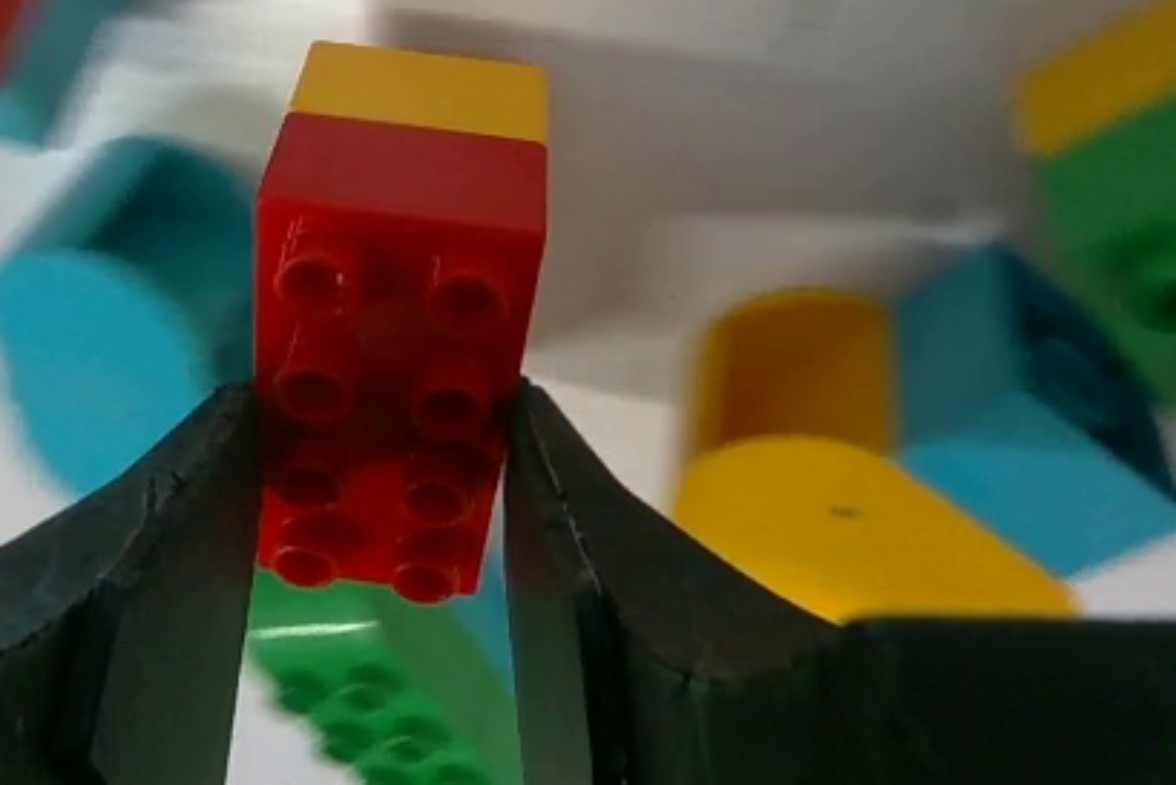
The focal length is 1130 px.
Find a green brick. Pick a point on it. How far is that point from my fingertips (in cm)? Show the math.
Where the fingertips would meet: at (381, 407), depth ≈ 14.9 cm
Green brick: at (383, 674), depth ≈ 19.8 cm
Forward = object depth - fingertip depth = 19.8 - 14.9 = 4.9 cm
Right of the fingertips ≈ -0.1 cm
Down from the fingertips ≈ 5.3 cm
Straight-line distance = √(forward² + right² + down²) = √(4.9² + (-0.1)² + 5.3²) = 7.2 cm
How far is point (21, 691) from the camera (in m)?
0.060
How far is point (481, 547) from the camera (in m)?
0.152
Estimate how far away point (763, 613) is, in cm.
7.5
